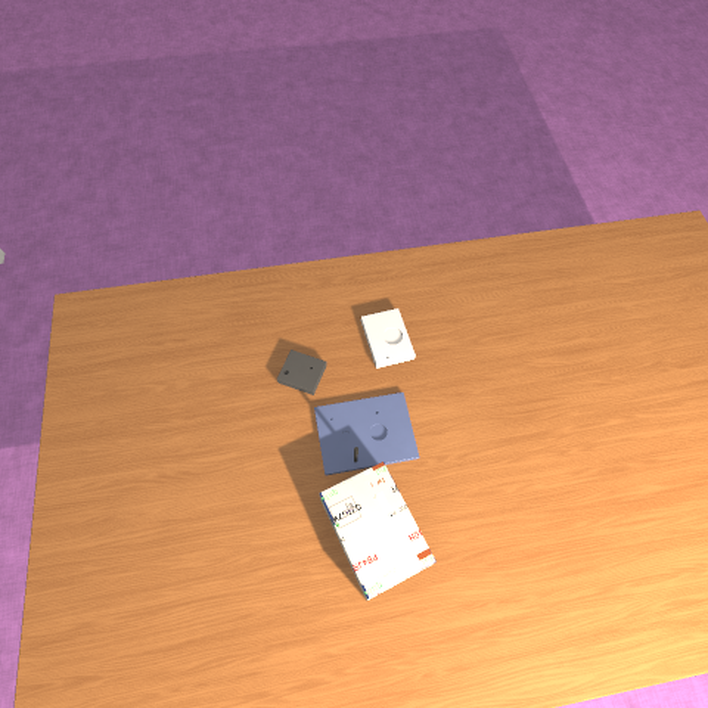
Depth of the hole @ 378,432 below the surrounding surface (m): 0.005
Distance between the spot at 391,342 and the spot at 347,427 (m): 0.169
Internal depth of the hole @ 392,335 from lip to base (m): 0.004
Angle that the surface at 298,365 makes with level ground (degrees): 0
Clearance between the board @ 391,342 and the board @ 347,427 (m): 0.054
